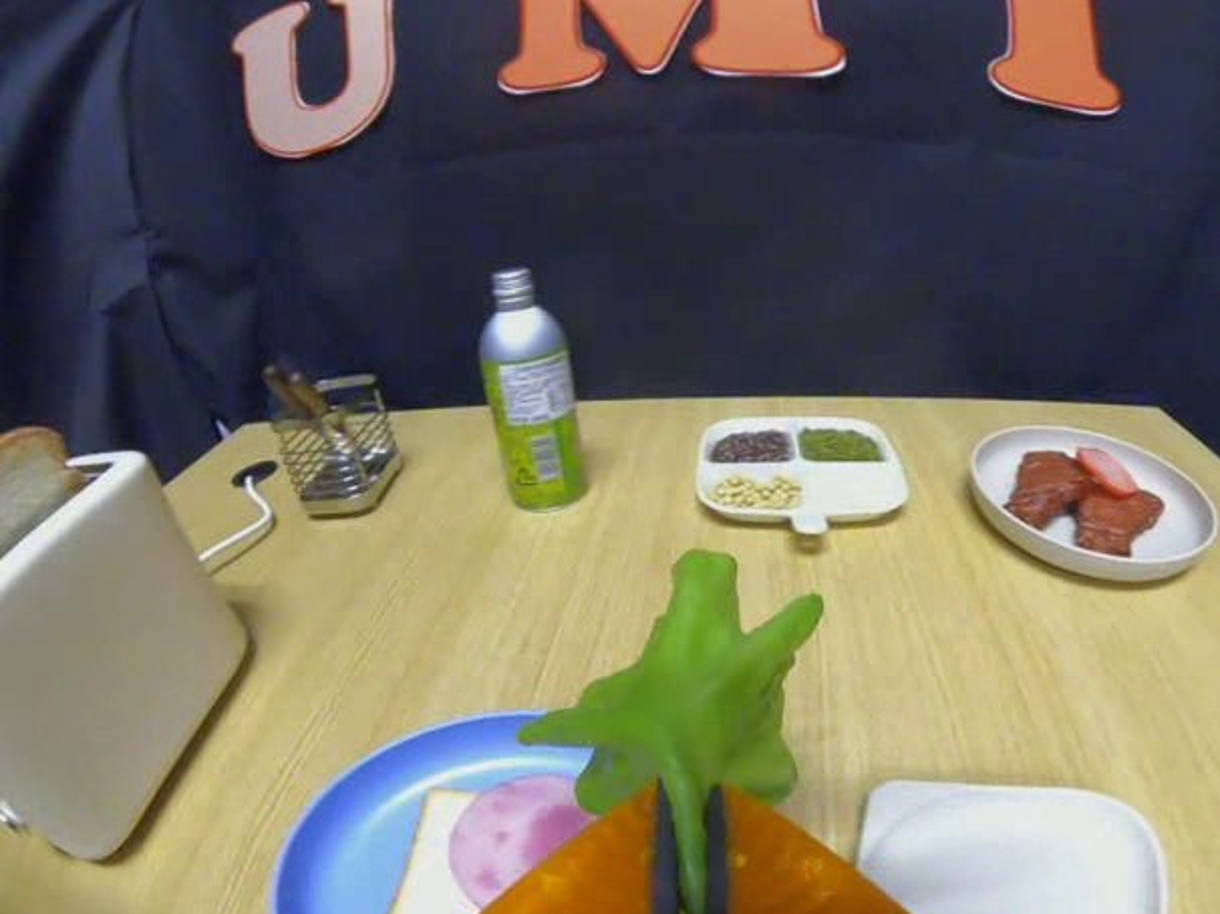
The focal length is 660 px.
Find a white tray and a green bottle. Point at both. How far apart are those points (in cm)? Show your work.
White tray: at (850, 486), depth ≈ 50.0 cm
Green bottle: at (520, 341), depth ≈ 44.4 cm
Gap across the image ≈ 27.1 cm
Depth gap = 50.0 - 44.4 = 5.6 cm
Distance = √(gap across the image² + depth gap²) = √(27.1² + 5.6²) = 27.7 cm
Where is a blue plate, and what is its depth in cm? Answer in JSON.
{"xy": [349, 838], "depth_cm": 23.1}
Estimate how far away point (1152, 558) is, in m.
0.406
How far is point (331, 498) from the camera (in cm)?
51.5
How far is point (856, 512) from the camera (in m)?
0.473
